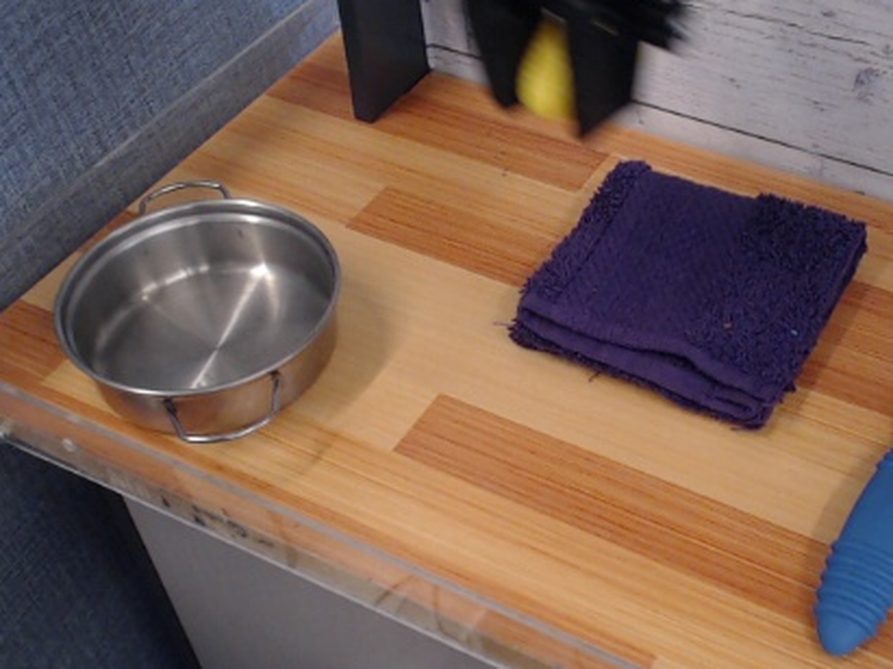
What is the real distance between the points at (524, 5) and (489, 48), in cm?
1.9
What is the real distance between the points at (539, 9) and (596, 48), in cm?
5.1
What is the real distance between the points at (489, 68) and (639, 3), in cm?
6.7
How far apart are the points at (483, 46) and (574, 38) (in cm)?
4.5
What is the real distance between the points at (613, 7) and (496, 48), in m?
0.052
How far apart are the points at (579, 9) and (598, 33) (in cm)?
0.9
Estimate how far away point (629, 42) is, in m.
0.421
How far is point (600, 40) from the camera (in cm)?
39.8
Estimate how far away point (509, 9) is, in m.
0.429
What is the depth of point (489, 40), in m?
0.428
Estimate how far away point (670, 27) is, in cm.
38.8
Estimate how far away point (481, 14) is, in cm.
42.3
